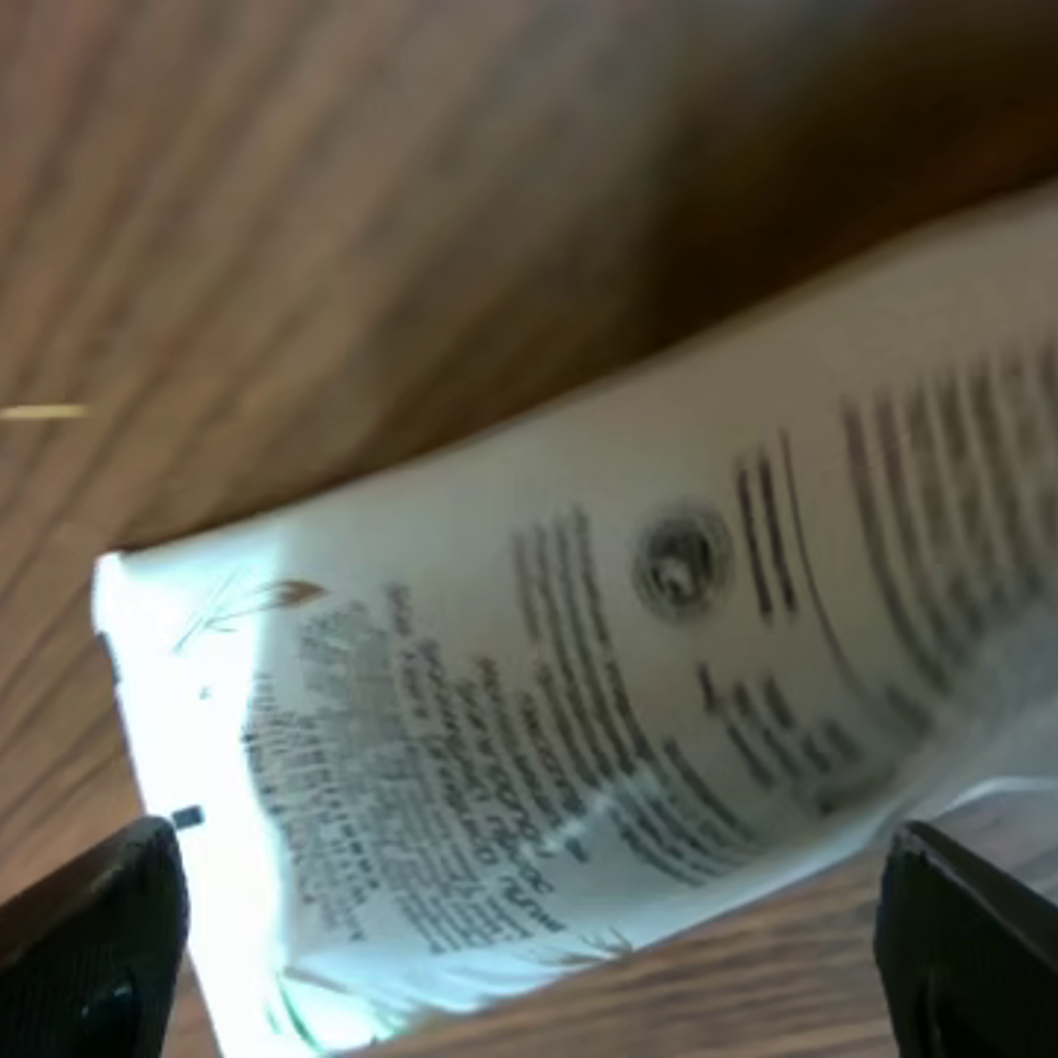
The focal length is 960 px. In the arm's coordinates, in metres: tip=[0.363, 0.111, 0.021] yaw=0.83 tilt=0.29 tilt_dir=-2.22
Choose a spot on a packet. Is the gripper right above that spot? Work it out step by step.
Packet: at (1009, 527)
Going straight down, the gripper lands at: (602, 684)
Offset right in the picture ≈ 0.040 m
Offset up in the picture ≈ 0.035 m
Picture right, in the arm's axes = (cos(yaw), sin(yaw)) = (cos(0.83), sin(0.83)) = (0.675, 0.738)
Picture up, in the arm's axes = (-sin(yaw), cos(yaw)) = (-0.738, 0.675)
Move = offset right × picture right + offset up × picture up = 0.040 × (0.675, 0.738) + 0.035 × (-0.738, 0.675) = (0.001, 0.053) m
Goal = tip + move = (0.363, 0.111) + (0.001, 0.053) = (0.364, 0.164) m
Length of the move = √(0.001² + 0.053²) = 0.053 m
Lined up (within 0.02 m)? 0.053 ≥ 0.02, so no
